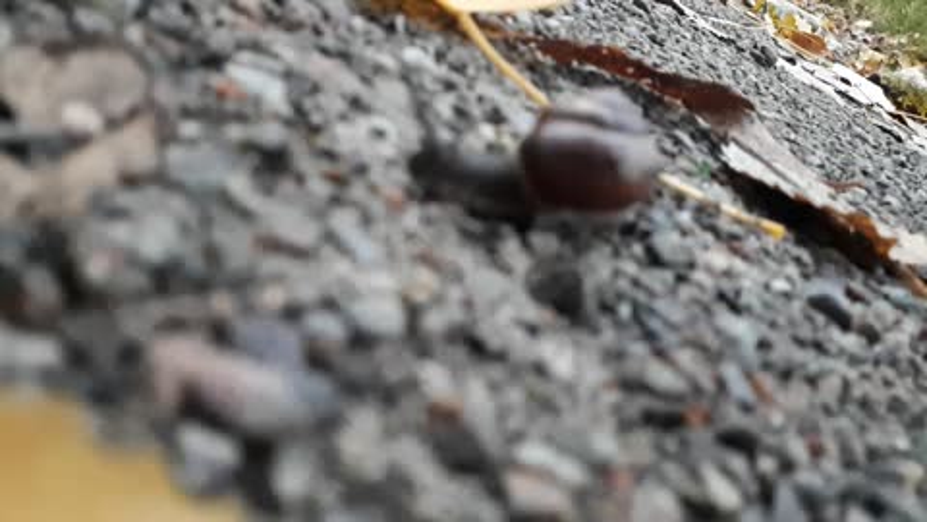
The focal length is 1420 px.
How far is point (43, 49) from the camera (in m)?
0.164
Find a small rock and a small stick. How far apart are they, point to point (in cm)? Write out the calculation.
Small rock: at (238, 389), depth ≈ 14.1 cm
Small stick: at (723, 207), depth ≈ 22.1 cm
Difference across the image ≈ 6.6 cm
Depth difference = 22.1 - 14.1 = 8.0 cm
Straight-line distance = √(difference across the image² + depth difference²) = √(6.6² + 8.0²) = 10.4 cm
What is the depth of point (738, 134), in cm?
25.6
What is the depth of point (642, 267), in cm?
19.2
